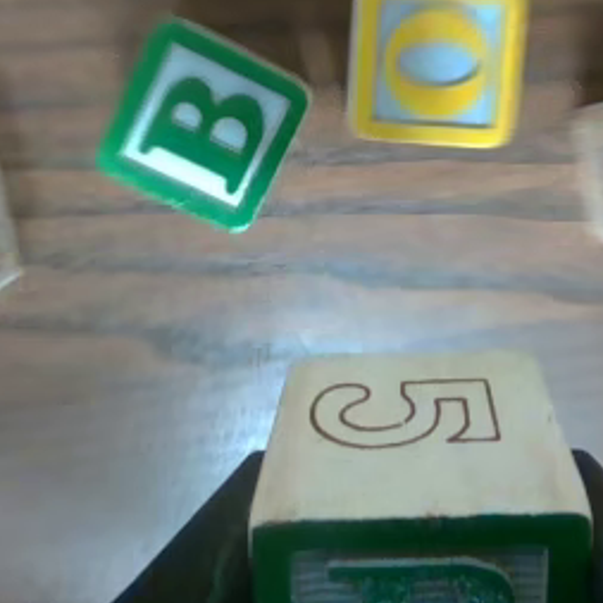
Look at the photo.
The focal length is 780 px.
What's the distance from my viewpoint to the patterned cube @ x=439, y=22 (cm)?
13.7 cm

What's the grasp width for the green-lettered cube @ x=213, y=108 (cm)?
2.9 cm

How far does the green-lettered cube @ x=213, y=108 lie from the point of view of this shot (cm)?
13.6 cm

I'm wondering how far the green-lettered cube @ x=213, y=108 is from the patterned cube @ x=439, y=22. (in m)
0.043 m

